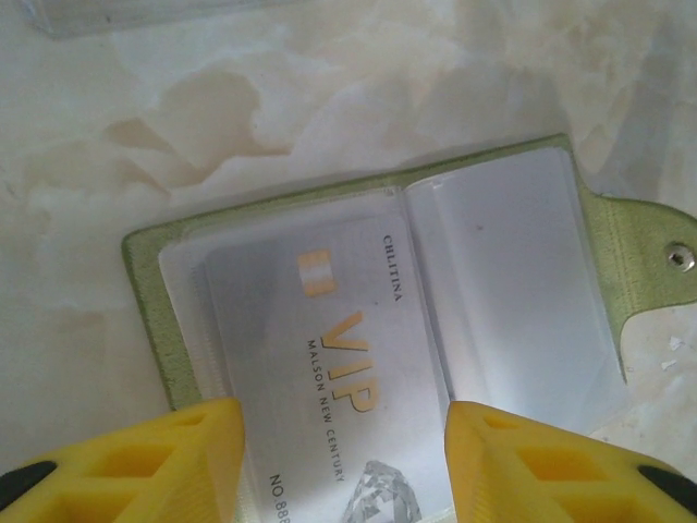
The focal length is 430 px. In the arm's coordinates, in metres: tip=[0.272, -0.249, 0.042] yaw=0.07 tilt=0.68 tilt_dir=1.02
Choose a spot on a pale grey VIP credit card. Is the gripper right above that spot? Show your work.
Pale grey VIP credit card: at (334, 369)
Where the gripper would land: (313, 402)
Error right in the picture ≈ 0.006 m
Error up in the picture ≈ 0.009 m
Picture right, in the arm's axes = (cos(yaw), sin(yaw)) = (cos(0.07), sin(0.07)) = (0.998, 0.070)
Picture up, in the arm's axes = (-sin(yaw), cos(yaw)) = (-0.070, 0.998)
Move = error right * picture right + error up * picture up = 0.006 * (0.998, 0.070) + 0.009 * (-0.070, 0.998) = (0.005, 0.009) m
Goal = tip + move = (0.272, -0.249) + (0.005, 0.009) = (0.277, -0.240) m
Distance to move = sqrt(0.005^2 + 0.009^2) = 0.010 m
Lined up (within 0.02 m)? 0.010 < 0.02, so yes
